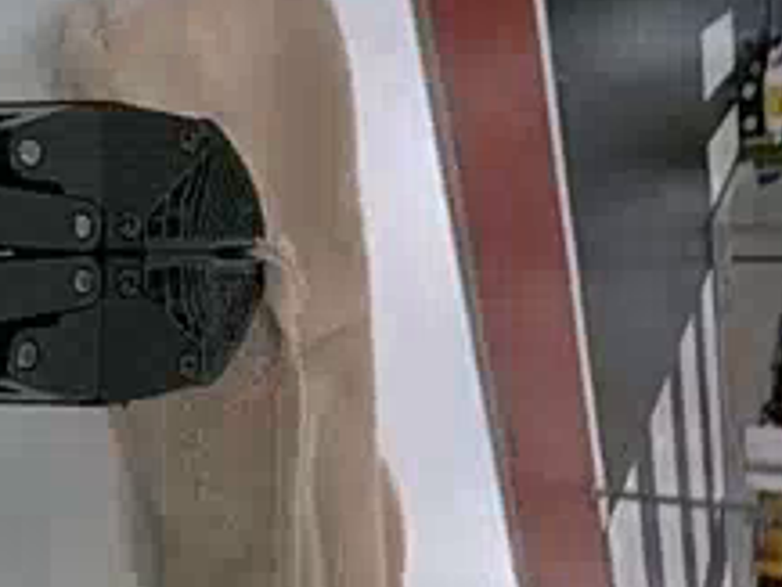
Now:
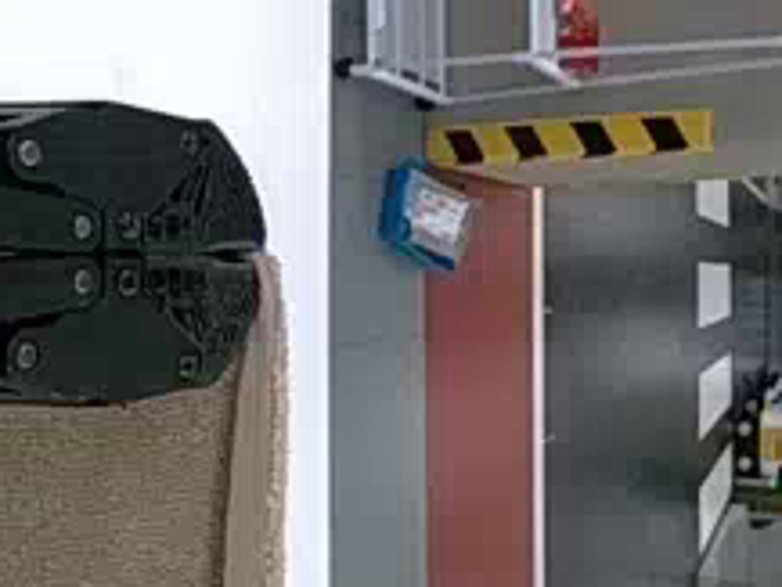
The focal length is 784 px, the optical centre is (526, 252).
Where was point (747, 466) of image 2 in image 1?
[753, 125]
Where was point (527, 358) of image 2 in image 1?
out of view
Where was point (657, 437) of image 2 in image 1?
[663, 103]
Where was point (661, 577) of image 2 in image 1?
[677, 231]
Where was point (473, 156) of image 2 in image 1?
out of view
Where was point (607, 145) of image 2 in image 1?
out of view
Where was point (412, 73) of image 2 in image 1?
out of view
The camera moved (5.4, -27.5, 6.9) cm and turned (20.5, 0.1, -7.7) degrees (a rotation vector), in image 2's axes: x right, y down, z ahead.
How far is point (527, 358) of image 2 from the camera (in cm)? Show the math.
Same point in image 1: out of view, so can't triangulate
Depth: about 295.8 cm
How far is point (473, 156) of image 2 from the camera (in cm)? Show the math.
Same point in image 1: out of view, so can't triangulate
Depth: about 220.6 cm
